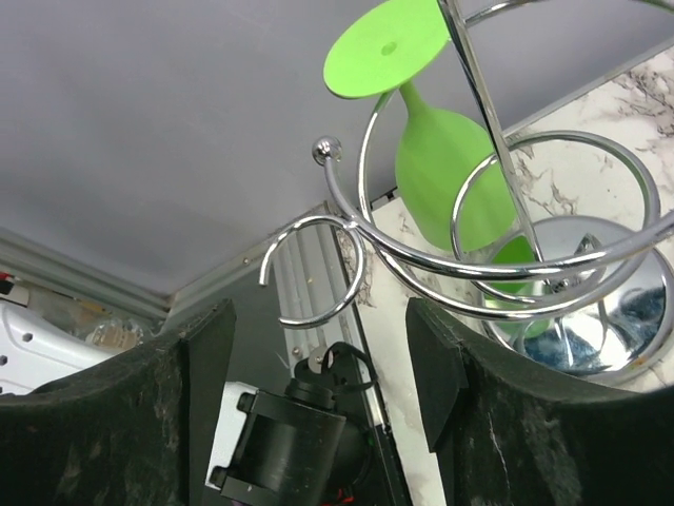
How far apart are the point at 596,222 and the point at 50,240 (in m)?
0.569

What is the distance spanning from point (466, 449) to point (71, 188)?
0.470 meters

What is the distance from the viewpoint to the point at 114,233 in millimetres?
491

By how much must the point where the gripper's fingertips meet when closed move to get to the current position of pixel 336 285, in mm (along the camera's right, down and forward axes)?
(4, 16, 324)

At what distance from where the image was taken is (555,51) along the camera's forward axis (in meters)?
0.418

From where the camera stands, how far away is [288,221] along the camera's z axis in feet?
1.810

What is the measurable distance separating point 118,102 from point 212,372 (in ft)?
1.122

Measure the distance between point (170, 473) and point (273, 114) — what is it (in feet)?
1.237

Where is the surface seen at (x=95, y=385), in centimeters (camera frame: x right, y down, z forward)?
(-4.4, 2.3, 7.4)

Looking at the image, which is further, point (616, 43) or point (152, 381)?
point (616, 43)

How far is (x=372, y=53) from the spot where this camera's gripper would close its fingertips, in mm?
151

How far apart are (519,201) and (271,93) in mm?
272

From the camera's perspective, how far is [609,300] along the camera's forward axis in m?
0.315

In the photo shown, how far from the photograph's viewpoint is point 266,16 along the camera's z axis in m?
0.340

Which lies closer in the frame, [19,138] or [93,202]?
[19,138]

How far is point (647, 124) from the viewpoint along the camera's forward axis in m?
0.374

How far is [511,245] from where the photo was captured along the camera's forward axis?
35.8 cm

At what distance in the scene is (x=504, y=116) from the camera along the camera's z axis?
46.7 centimetres

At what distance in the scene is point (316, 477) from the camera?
0.264 m

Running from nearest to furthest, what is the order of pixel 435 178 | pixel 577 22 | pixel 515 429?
pixel 515 429 < pixel 435 178 < pixel 577 22

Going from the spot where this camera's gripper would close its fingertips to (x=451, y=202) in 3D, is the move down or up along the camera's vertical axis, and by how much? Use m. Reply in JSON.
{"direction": "up", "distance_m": 0.052}

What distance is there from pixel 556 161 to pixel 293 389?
0.327m

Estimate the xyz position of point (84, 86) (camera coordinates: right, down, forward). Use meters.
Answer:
(-0.218, -0.144, 0.351)

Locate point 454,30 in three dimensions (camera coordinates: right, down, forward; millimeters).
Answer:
(39, -76, 139)

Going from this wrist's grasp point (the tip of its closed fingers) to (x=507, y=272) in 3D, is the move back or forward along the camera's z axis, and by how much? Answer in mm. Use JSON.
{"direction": "back", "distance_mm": 20}

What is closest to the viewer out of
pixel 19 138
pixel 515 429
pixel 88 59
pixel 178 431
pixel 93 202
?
pixel 515 429

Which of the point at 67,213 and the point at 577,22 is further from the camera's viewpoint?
the point at 67,213
